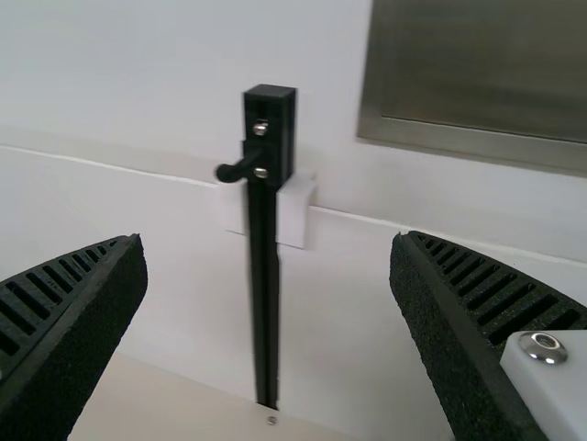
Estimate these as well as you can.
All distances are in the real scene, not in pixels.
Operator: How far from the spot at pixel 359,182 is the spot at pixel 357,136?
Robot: around 68 millimetres
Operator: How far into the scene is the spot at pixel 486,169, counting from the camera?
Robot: around 452 millimetres
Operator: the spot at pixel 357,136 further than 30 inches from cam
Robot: no
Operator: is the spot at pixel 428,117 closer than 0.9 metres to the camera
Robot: yes
